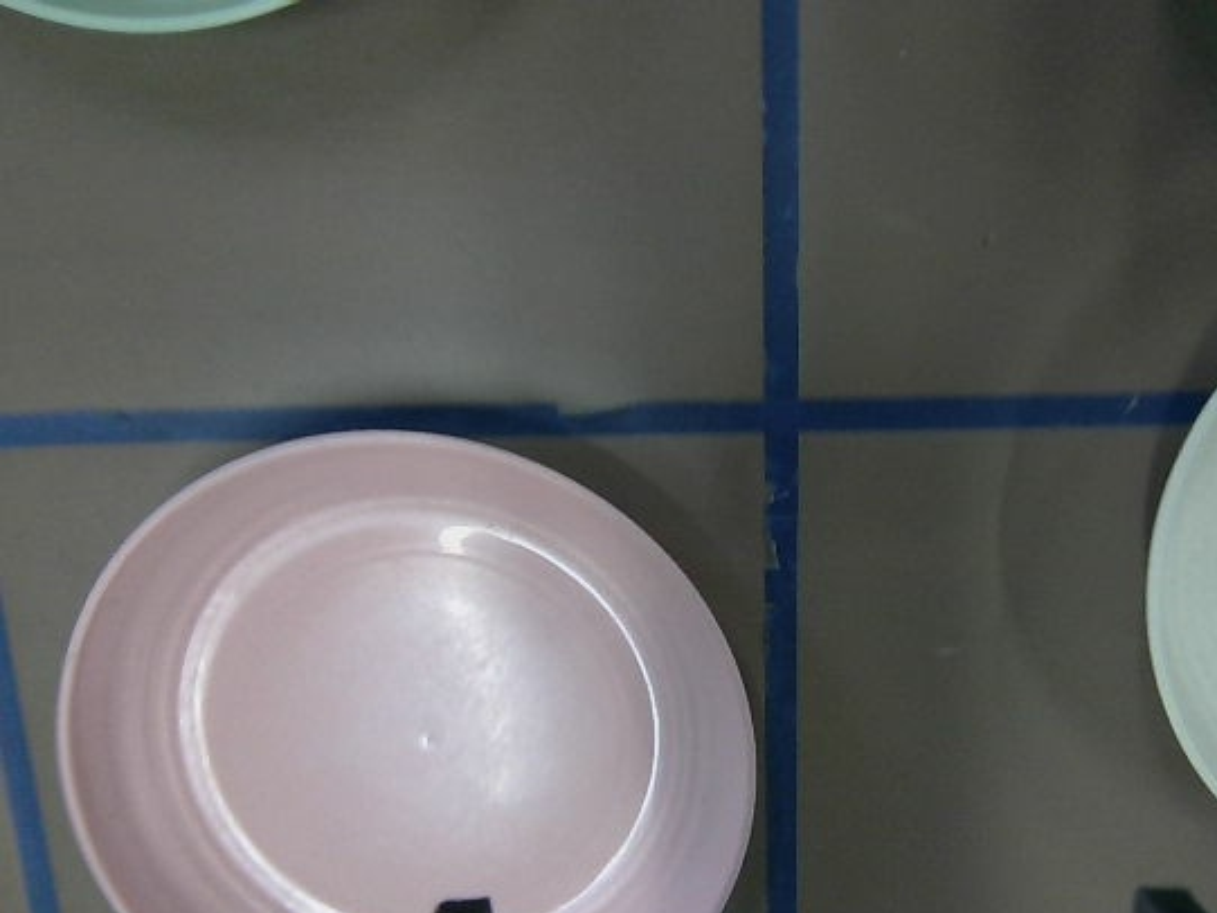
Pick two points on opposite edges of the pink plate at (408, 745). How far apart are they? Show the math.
Real size ≈ 20.4 cm
Opposite edges: (57, 703), (754, 783)
Size in pixels = √((754 - 57)² + (783 - 703)²) = 702 px
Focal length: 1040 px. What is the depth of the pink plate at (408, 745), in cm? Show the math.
Distance from the camera = focal length × real size / size in pixels = 1040 × 20.4 / 702 = 30.2 cm
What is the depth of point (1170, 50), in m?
0.27
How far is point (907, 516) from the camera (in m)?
0.29
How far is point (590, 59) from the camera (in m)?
0.27
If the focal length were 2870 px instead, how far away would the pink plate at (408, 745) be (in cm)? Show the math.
Distance from the camera = focal length × real size / size in pixels = 2870 × 20.4 / 702 = 83.4 cm
